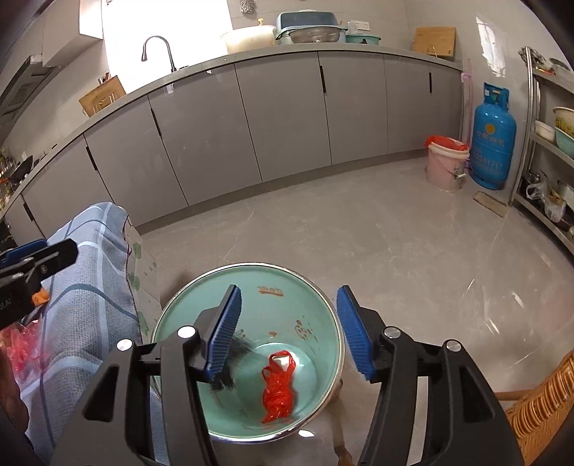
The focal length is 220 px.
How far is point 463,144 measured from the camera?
851mm

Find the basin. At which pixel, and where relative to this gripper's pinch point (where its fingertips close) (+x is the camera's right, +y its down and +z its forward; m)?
(251, 276), offset (-0.049, 0.018, 0.162)

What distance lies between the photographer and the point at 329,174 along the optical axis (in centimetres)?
124.0

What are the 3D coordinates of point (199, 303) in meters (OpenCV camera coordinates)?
(-0.123, 0.094, 0.283)

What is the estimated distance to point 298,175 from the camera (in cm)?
118.8

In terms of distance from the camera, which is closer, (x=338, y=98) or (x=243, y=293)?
(x=243, y=293)

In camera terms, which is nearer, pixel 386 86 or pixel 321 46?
pixel 321 46

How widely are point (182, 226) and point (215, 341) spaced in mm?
1203

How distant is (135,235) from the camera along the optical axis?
0.530m

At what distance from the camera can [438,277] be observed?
2.073 feet

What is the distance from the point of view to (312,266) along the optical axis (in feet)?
2.568

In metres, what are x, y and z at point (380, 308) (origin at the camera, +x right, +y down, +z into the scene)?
(0.282, 0.221, 0.605)

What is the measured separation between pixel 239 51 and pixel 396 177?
1.075 m

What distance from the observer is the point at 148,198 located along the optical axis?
1017 millimetres

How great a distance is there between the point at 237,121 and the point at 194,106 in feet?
0.733

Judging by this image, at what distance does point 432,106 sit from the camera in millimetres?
1072

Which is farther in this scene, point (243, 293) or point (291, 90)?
point (291, 90)

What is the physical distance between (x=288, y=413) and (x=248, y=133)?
3.503 feet

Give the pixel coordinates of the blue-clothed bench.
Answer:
(90, 287)
